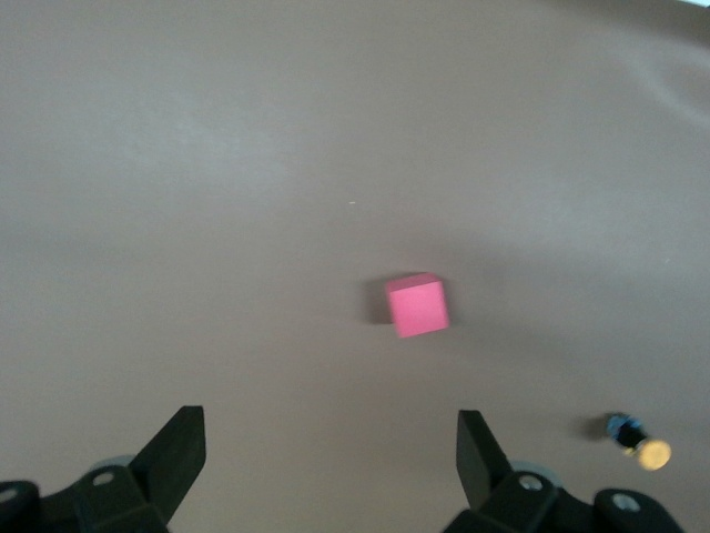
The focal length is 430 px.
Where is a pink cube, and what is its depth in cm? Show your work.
Location: (417, 304)
Endpoints: (390, 310), (444, 299)
Size in the image = sqrt((444 - 390)**2 + (310 - 299)**2) = 55 px
Real size ~ 6.5 cm
Distance = focal length * real size / size in the image = 430 * 6.5 / 55 = 50.8 cm
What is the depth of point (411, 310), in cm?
51.8
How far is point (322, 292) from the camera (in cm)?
57.1
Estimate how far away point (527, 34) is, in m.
0.526
